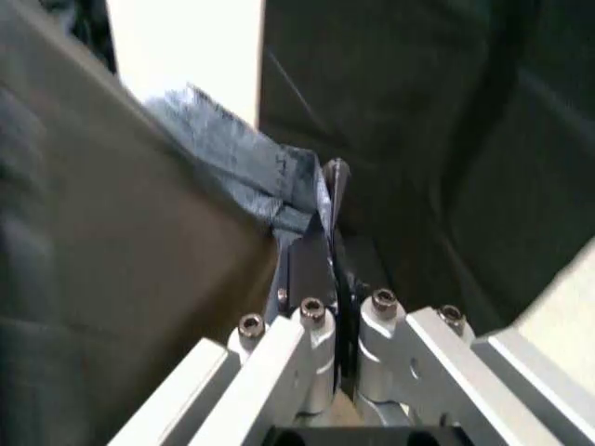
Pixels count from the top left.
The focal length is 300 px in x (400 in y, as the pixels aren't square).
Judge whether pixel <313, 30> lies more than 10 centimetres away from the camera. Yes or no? yes
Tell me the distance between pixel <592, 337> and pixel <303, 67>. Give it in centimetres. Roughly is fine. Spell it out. thirty-two centimetres
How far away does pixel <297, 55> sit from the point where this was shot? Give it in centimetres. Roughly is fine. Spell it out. twenty-eight centimetres
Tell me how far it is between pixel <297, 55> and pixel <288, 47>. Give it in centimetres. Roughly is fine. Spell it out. one centimetre
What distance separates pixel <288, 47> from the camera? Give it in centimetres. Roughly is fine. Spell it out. twenty-eight centimetres
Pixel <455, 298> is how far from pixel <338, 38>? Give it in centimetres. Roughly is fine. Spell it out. twenty centimetres
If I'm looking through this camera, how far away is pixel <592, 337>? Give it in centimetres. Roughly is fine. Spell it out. twenty-six centimetres
